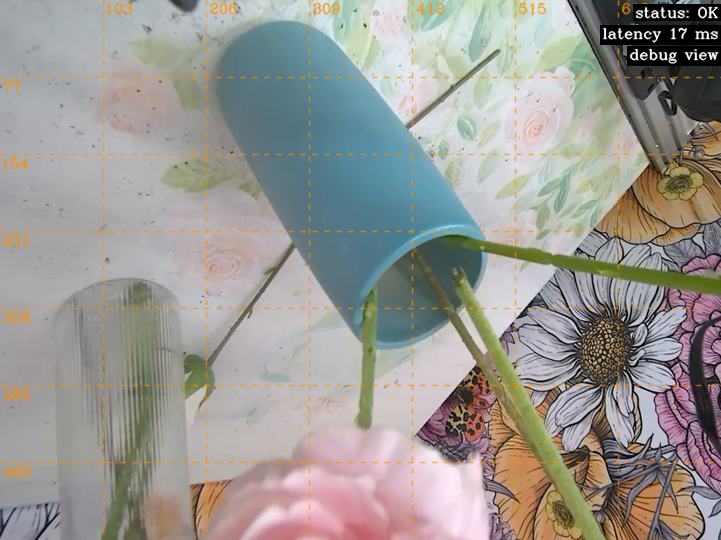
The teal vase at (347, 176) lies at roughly nineteen centimetres from the camera.
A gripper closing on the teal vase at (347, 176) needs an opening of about eight centimetres.
